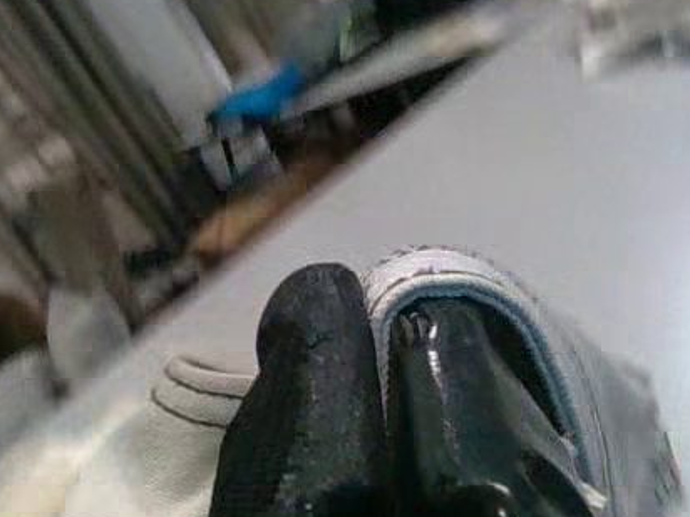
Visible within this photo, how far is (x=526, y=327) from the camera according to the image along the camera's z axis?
91mm

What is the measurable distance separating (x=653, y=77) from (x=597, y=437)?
1.923 feet

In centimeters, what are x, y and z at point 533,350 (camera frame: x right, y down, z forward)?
(2.5, 1.2, 9.2)

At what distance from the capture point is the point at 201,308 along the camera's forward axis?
27.51 inches

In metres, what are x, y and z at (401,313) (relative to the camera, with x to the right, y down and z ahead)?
(0.007, 0.007, 0.084)

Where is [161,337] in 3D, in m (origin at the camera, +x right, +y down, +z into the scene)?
(-0.189, 0.081, 0.688)

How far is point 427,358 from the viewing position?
73mm

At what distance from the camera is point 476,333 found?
7.7 cm

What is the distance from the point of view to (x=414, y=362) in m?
0.074

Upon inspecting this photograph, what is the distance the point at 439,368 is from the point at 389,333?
12 mm

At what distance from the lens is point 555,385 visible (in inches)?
3.67

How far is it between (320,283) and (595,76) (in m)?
0.674

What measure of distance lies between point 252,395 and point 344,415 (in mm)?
12

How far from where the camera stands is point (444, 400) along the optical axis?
6.7 centimetres

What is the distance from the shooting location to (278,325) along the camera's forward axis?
0.079m

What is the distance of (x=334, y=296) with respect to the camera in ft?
0.265
